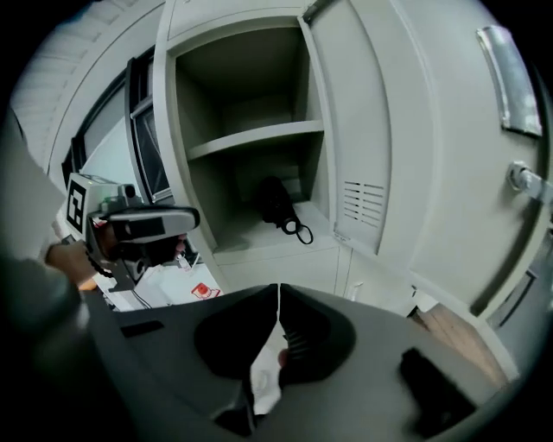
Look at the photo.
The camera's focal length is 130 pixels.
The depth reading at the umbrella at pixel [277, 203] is 0.33 meters.
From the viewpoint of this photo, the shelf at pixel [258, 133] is 0.21 meters away.
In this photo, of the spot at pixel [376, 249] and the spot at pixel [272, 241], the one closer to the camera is the spot at pixel [376, 249].
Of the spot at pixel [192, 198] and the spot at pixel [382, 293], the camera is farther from the spot at pixel [382, 293].
